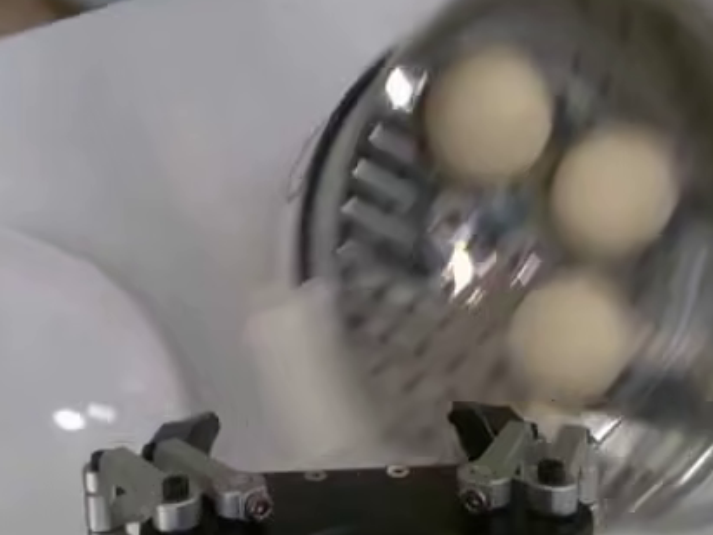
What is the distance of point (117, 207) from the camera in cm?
43.4

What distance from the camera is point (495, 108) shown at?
32.3 centimetres

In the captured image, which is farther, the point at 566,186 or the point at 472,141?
the point at 566,186

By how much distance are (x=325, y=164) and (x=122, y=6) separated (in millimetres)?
241

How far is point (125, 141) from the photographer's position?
0.433 metres

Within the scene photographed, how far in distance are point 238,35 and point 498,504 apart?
41.6 centimetres

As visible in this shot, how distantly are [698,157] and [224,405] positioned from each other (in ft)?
1.282

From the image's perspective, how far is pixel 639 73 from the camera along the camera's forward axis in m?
0.383

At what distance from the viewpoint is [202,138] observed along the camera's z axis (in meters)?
0.453

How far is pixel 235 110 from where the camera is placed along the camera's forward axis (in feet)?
1.510

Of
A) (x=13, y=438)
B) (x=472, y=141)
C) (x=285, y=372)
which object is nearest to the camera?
(x=285, y=372)

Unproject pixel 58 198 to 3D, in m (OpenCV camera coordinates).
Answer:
(-0.229, -0.053, 0.419)

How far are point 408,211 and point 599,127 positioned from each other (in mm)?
142

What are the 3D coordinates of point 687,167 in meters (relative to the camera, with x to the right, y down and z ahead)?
(0.219, -0.066, 0.400)

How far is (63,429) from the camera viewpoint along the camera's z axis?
0.422m

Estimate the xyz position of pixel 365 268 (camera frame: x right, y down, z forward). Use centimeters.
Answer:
(0.4, 0.1, 33.8)

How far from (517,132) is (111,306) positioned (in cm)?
31.0

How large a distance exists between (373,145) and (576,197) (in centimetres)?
13.2

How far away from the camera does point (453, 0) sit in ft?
0.916

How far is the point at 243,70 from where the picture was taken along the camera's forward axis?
0.461 meters

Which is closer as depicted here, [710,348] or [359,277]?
[359,277]

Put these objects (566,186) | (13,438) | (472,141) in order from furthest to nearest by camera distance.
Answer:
(13,438)
(566,186)
(472,141)

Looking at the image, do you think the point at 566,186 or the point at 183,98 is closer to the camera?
the point at 566,186
